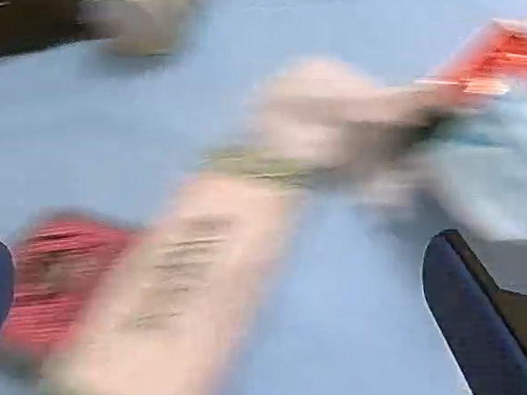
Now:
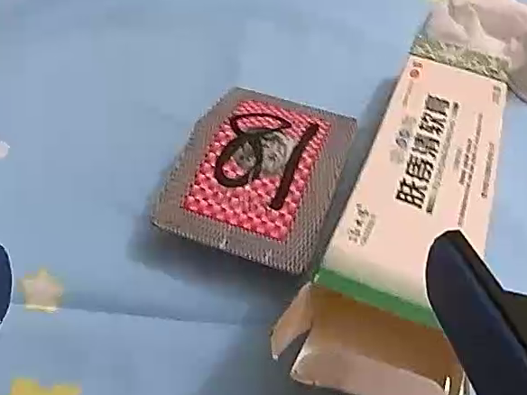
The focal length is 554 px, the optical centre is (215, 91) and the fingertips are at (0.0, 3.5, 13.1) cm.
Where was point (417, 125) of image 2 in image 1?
[176, 251]
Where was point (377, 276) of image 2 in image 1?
out of view
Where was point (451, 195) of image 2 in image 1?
[196, 321]
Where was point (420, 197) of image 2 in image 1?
[164, 324]
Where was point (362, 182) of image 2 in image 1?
[105, 312]
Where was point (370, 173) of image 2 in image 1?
[115, 303]
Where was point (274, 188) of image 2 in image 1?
[67, 304]
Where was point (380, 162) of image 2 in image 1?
[129, 292]
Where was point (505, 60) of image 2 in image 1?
[306, 158]
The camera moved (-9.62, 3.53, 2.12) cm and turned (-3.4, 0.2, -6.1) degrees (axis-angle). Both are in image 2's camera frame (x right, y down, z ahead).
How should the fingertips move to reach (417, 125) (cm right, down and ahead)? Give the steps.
In image 1: (176, 251)
Lens distortion: small
With the camera's turn undone = (176, 251) rotated by (3.4, -0.2, 6.1) degrees = (160, 211)
Disparity in x = 160 − 417 = -257 px
Pixels from centre = 160 − 215 = -55 px
Depth = (focal length × move right − pixels from centre × move ahead) / disparity = (554 × (-9.62) − (-55) × 2.12) / (-257) = (-5329.48 − (-116.6)) / (-257) = -5212.88 / (-257) = 20.3 cm
Right of the camera ≈ 7.8 cm
Down from the camera ≈ 1.3 cm
Offset = (right, down, depth) − fingertips = (7.8, 1.3, 20.3) − (0.0, 3.5, 13.1) = (7.8, -2.2, 7.2) cm
Would closing now pinch that exact spot? no
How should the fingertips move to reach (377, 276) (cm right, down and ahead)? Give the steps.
In image 1: out of view, so can't triangulate
Depth by eye ≈ 14.3 cm
Right of the camera ≈ 4.5 cm
Down from the camera ≈ 5.1 cm
Offset = (right, down, depth) − fingertips = (4.5, 5.1, 14.3) − (0.0, 3.5, 13.1) = (4.5, 1.6, 1.2) cm
Would closing now pinch that exact spot? no
